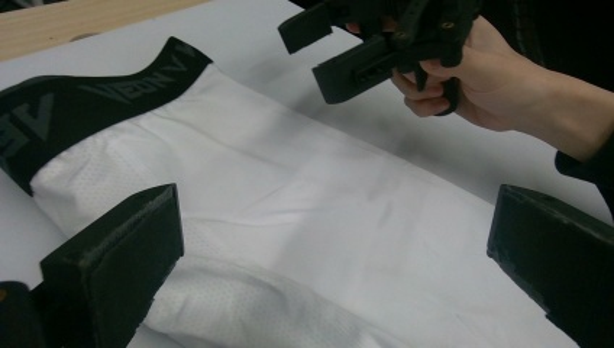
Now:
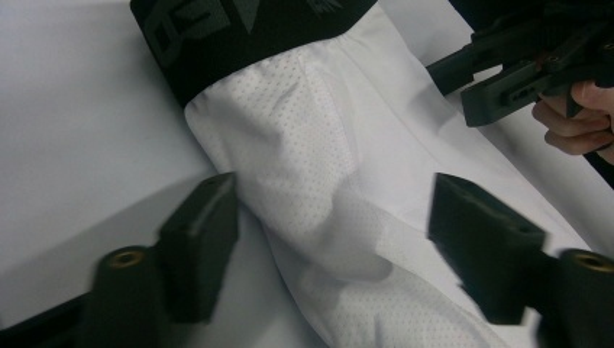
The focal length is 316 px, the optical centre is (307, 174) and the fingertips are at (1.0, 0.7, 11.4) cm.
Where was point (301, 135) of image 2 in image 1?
[95, 191]
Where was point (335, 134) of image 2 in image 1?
[146, 179]
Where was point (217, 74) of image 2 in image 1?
[31, 172]
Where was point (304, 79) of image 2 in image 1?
[100, 153]
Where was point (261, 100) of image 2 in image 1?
[62, 179]
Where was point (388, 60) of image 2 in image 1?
[228, 103]
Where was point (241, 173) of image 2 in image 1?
[67, 228]
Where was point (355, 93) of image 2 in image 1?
[177, 143]
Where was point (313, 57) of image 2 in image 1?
[119, 133]
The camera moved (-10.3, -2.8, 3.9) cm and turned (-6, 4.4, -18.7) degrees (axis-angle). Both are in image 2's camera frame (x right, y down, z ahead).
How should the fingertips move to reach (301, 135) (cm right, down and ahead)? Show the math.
Match in image 1: (95, 191)
Lens distortion: small
With the camera's turn undone = (95, 191) rotated by (6, -4.4, 18.7) degrees = (67, 81)
Shift in x = 67 − 301 = -234 px
Pixels from centre = 67 − 307 = -240 px
Depth = (focal length × move right − pixels from centre × move ahead) ÷ shift = (316 × (-10.3) − (-240) × 3.9) ÷ (-234) = (-3254.8 − (-936)) ÷ (-234) = -2318.8 ÷ (-234) = 9.9 cm
Right of the camera = (x − centre x) × depth ÷ focal length = (301 − 307) × 9.9 ÷ 316 = -0.2 cm
Down from the camera = (y − centre y) × depth ÷ focal length = (135 − 174) × 9.9 ÷ 316 = -1.2 cm
Offset = (right, down, depth) − fingertips = (-0.2, -1.2, 9.9) − (1.0, 0.7, 11.4) = (-1.2, -1.9, -1.5) cm
Would closing now pinch that exact spot? no
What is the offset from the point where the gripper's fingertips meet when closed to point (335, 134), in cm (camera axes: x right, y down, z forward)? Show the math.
Match in image 1: (146, 179)
Lens distortion: small
With the camera's turn undone = (146, 179) rotated by (6, -4.4, 18.7) degrees = (125, 87)
Shift in x = 125 − 335 = -210 px
Pixels from centre = 125 − 307 = -182 px
Depth = (focal length × move right − pixels from centre × move ahead) ÷ shift = (316 × (-10.3) − (-182) × 3.9) ÷ (-210) = (-3254.8 − (-709.8)) ÷ (-210) = -2545 ÷ (-210) = 12.1 cm
Right of the camera = (x − centre x) × depth ÷ focal length = (335 − 307) × 12.1 ÷ 316 = 1.1 cm
Down from the camera = (y − centre y) × depth ÷ focal length = (134 − 174) × 12.1 ÷ 316 = -1.5 cm
Offset = (right, down, depth) − fingertips = (1.1, -1.5, 12.1) − (1.0, 0.7, 11.4) = (0.1, -2.2, 0.7) cm
Would closing now pinch that exact spot? no
